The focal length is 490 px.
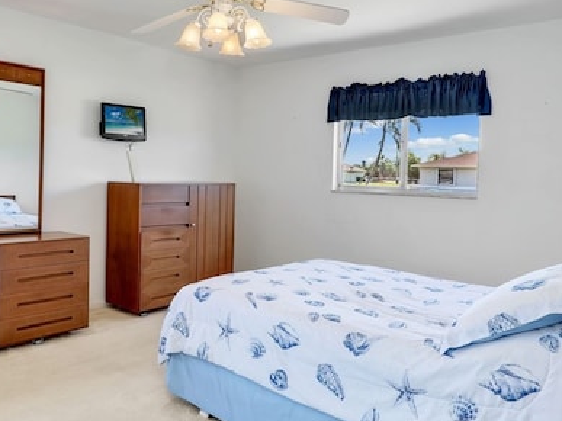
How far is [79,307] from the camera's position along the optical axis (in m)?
3.84

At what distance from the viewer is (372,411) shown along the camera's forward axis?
1.95 meters

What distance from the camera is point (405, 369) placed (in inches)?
74.2

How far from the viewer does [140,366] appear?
10.7 ft

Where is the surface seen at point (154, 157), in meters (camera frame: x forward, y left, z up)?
(4.93, 1.27, 0.54)

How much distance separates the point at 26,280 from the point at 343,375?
2.54 metres

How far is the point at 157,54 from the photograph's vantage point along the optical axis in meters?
4.84

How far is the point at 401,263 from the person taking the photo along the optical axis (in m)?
4.53

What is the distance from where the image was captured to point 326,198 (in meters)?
5.03

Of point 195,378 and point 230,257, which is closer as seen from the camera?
point 195,378

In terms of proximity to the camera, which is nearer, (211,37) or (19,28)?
(211,37)

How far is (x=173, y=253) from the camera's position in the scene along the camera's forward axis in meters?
4.57

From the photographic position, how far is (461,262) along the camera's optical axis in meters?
4.18

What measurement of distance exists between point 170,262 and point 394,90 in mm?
2584

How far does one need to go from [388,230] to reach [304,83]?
1.78 meters

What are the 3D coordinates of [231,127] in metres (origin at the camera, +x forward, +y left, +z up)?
(5.71, 0.58, 0.99)

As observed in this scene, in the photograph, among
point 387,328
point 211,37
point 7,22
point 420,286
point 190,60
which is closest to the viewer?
point 387,328

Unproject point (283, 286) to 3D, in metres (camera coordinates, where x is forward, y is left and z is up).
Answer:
(2.73, -0.02, -0.41)

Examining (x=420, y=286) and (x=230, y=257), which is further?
(x=230, y=257)

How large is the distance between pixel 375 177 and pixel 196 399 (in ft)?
9.37

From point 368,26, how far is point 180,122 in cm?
223

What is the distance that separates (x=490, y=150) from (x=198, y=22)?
264 cm

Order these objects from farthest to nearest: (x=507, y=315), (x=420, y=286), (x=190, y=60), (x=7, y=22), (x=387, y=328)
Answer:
(x=190, y=60) → (x=7, y=22) → (x=420, y=286) → (x=387, y=328) → (x=507, y=315)
